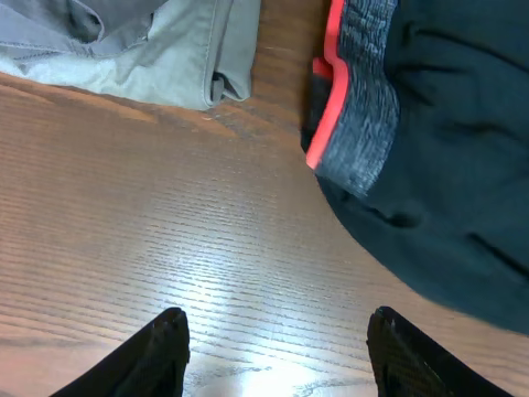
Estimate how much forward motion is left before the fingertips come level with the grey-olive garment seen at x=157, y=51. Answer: Around 17.7 cm.
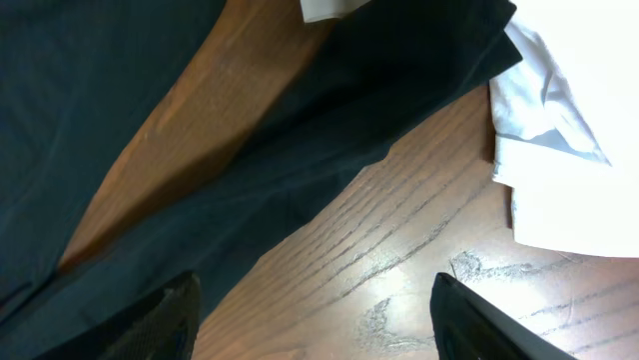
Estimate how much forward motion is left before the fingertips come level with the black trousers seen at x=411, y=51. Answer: Around 10.3 cm.
